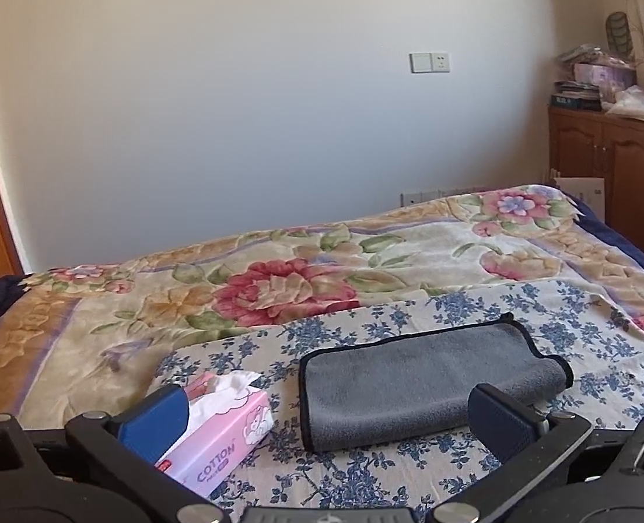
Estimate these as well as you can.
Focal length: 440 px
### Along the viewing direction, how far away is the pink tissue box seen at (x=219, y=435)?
approximately 37.0 cm

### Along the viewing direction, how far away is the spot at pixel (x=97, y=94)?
approximately 152.7 cm

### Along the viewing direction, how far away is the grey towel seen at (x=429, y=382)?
approximately 47.3 cm

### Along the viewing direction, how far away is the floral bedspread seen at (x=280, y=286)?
approximately 83.9 cm

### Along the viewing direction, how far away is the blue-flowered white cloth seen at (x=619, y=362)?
approximately 43.6 cm

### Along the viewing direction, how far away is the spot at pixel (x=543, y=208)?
approximately 101.7 cm

